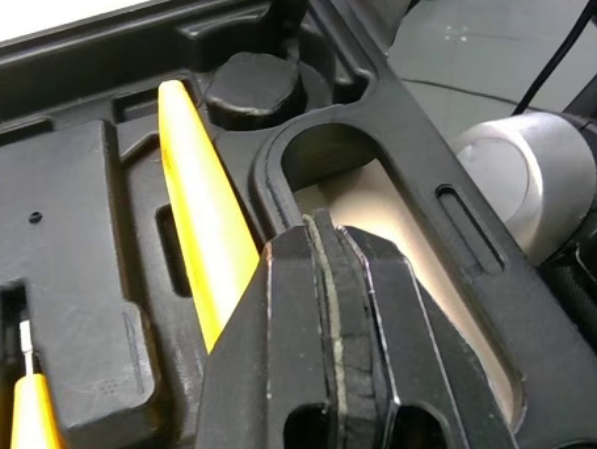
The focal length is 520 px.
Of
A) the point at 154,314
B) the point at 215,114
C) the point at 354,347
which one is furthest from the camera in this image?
the point at 215,114

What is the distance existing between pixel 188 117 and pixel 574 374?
0.342ft

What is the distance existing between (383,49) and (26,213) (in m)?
0.114

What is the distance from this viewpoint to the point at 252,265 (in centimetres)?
9.4

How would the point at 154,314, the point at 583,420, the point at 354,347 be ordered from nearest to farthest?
the point at 354,347 → the point at 583,420 → the point at 154,314

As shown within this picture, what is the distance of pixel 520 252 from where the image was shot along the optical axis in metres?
0.116

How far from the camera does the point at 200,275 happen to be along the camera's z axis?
0.099 meters

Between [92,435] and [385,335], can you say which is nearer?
[385,335]

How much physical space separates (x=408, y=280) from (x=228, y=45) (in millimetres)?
135

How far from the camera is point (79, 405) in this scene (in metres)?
0.099

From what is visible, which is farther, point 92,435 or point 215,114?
point 215,114

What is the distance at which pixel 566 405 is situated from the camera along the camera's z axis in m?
0.096

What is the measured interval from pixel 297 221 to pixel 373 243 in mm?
36

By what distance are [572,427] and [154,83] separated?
156 millimetres

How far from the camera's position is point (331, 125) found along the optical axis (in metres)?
0.142

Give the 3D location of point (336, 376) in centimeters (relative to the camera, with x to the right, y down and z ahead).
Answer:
(0.4, 1.8, 5.9)

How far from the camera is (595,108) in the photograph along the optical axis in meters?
0.490

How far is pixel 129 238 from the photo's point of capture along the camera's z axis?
0.134 meters

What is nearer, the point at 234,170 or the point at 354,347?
the point at 354,347

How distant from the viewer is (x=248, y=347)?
0.061m

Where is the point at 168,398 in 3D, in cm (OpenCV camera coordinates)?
(-2.7, 3.6, 10.5)

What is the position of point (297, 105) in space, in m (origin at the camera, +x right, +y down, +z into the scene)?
(0.000, -0.037, 0.164)
